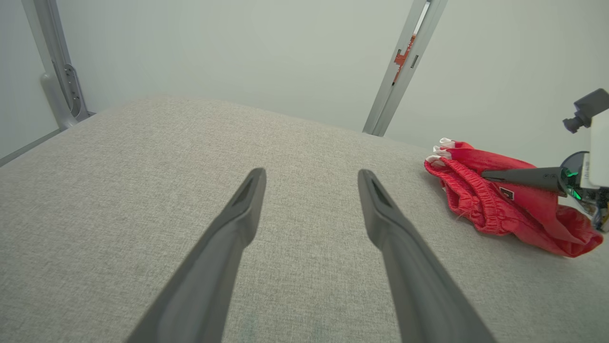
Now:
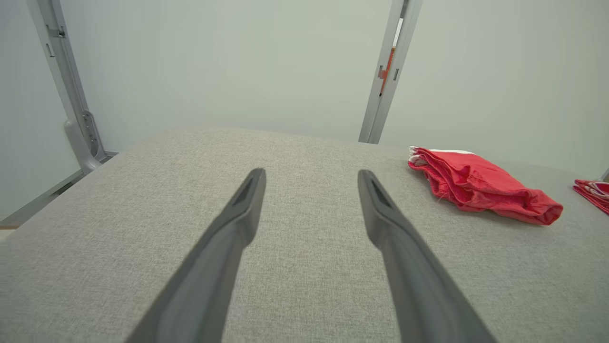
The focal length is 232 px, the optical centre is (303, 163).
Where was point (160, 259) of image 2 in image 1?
[104, 268]
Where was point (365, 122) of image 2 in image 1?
[373, 111]
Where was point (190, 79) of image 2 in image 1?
[185, 40]
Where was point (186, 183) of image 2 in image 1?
[157, 165]
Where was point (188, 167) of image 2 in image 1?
[163, 145]
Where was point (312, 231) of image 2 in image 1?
[304, 245]
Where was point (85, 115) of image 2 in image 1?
[68, 69]
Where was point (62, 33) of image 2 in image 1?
out of view
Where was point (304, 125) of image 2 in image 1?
[306, 106]
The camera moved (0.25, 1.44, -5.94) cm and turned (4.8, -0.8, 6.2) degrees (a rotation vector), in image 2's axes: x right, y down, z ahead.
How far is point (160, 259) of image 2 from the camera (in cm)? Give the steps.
Same point in image 1: (104, 268)
Lens distortion: too large to triangulate
Depth ≈ 21.8 cm
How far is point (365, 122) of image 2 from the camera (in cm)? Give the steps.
Same point in image 1: (373, 111)
Lens distortion: small
Corrected for the turn = (373, 111) rotated by (-4.8, 0.8, -6.2) degrees = (370, 124)
Disparity in x = 370 - 365 = 5 px, too small to triangulate
Depth ≈ 79.8 cm
